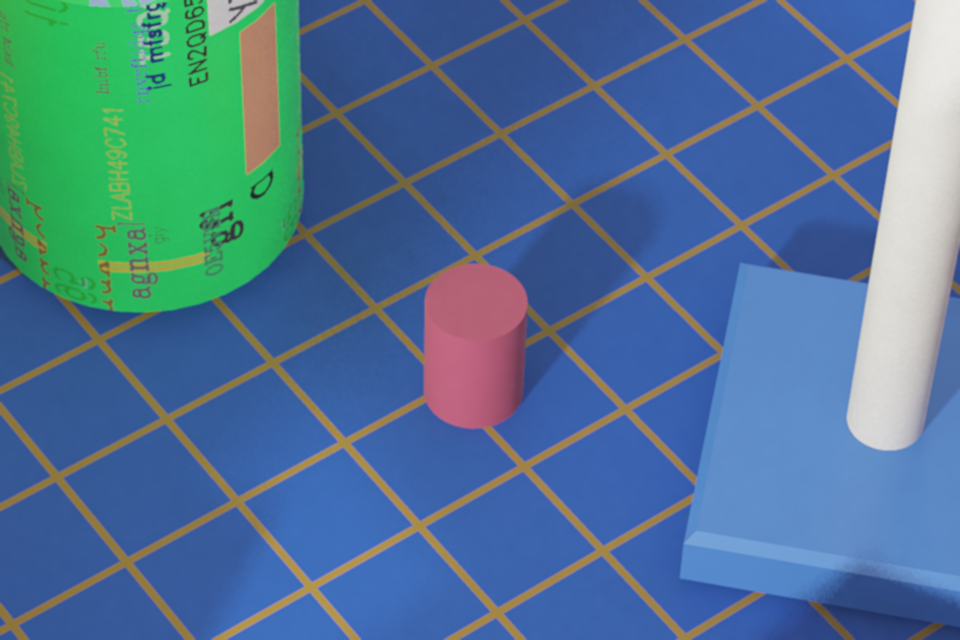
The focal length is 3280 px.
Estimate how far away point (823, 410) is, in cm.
64.2
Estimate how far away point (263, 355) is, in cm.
66.8
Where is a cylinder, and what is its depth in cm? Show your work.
Pixel: (474, 345)
Endpoints: (473, 427), (476, 264)
Size in pixels = √((476 − 473)² + (427 − 264)²) = 163 px
Physical size ≈ 3.3 cm
Distance from the camera = focal length × physical size / size in pixels = 3280 × 3.3 / 163 = 66.4 cm
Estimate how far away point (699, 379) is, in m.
0.67
